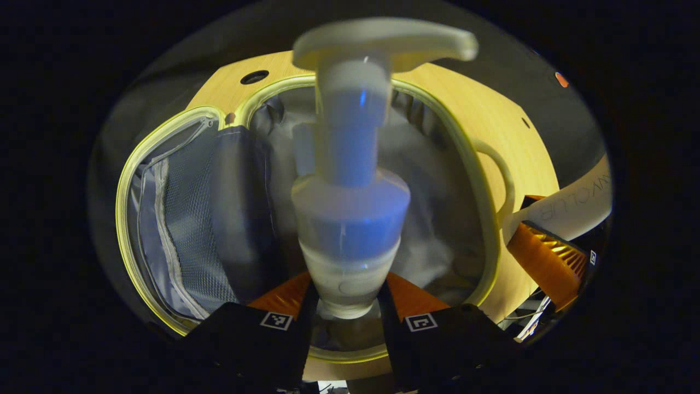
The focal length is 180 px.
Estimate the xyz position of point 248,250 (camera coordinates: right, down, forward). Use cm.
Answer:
(-7.0, 4.0, 10.1)

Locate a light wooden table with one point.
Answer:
(492,126)

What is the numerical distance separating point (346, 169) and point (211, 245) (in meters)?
0.141

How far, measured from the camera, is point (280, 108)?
0.162 meters

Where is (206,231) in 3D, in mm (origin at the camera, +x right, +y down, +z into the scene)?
(-125, 31, 113)

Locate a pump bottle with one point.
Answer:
(350,219)

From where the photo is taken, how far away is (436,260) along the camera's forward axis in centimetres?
17.6

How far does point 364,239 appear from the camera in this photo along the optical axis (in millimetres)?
65

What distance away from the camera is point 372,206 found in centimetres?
6.2

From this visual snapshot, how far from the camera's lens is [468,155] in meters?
0.135

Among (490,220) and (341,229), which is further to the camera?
(490,220)

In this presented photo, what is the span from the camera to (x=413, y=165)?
195 millimetres

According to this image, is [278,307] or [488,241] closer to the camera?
[278,307]

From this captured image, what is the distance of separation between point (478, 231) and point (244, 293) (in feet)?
0.696

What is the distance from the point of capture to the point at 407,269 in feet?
0.584

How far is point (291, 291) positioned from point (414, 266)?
14.1 cm

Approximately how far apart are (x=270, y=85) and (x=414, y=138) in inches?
7.22

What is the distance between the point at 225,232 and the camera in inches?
3.87

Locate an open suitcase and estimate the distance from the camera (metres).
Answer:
(481, 219), 0.128 metres
